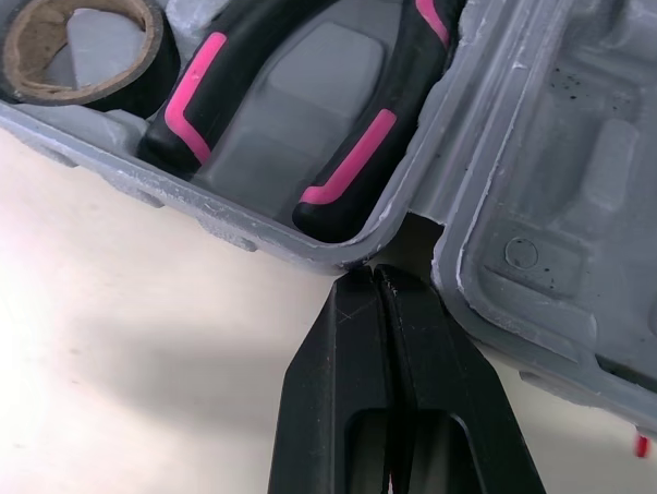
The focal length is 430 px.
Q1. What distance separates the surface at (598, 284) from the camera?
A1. The distance from the camera to the surface at (598, 284) comes out to 3.8 inches.

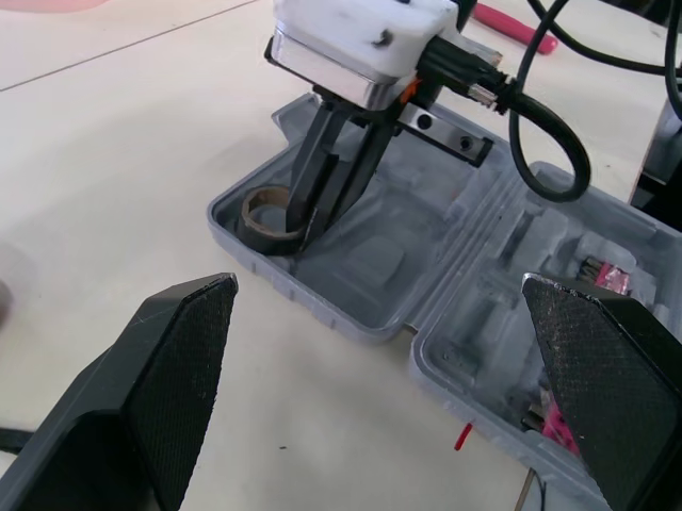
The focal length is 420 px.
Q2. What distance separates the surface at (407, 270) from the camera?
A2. The distance from the camera to the surface at (407, 270) comes out to 9.3 inches.

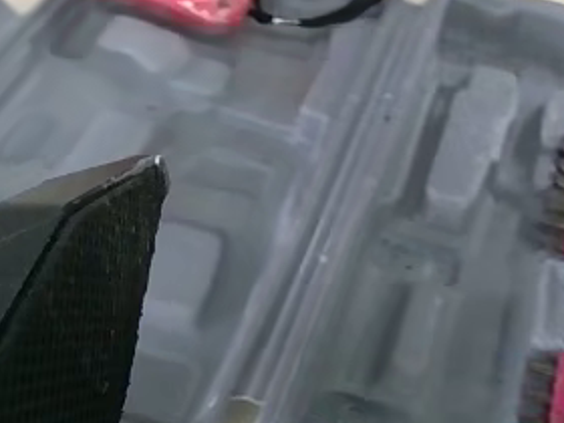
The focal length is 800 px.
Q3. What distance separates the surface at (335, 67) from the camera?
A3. The distance from the camera to the surface at (335, 67) comes out to 11.0 inches.

